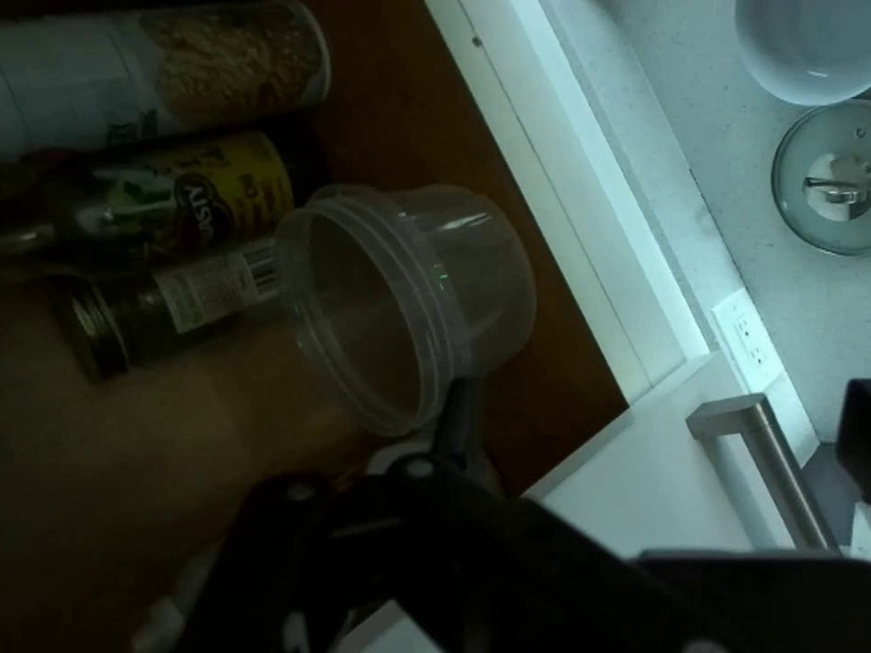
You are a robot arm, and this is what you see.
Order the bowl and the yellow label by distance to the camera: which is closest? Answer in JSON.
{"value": "yellow label"}
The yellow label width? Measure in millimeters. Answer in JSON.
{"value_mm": 54}
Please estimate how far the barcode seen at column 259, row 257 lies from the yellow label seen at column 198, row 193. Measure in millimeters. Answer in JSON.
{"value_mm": 81}
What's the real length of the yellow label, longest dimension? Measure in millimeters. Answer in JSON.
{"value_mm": 89}
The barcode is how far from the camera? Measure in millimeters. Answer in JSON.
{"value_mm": 416}
